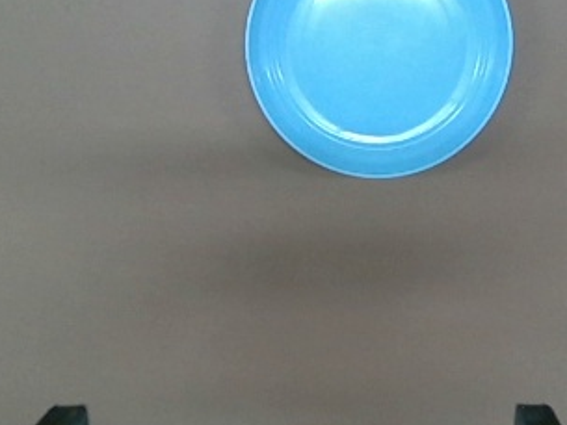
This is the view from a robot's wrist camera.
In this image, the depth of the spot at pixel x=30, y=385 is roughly 64 centimetres.
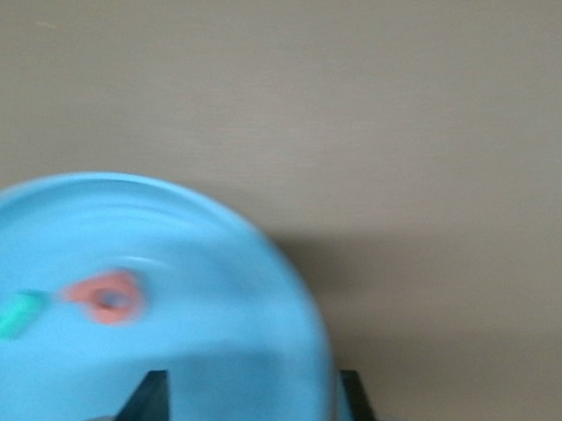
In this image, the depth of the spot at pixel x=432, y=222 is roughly 21 centimetres.
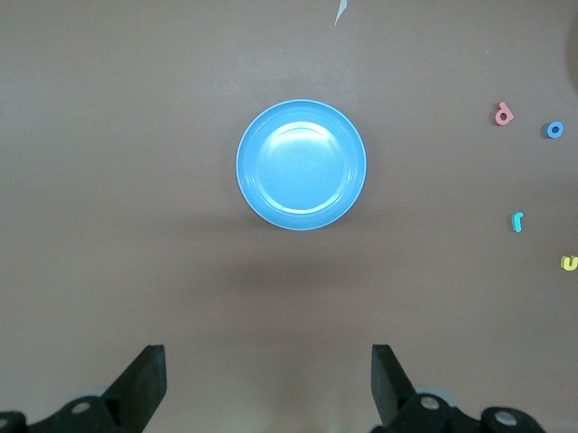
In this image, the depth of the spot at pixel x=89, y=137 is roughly 53 centimetres.
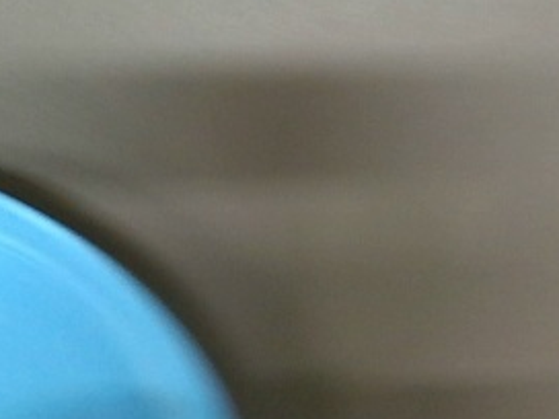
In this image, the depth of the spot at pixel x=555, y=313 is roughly 23 centimetres.
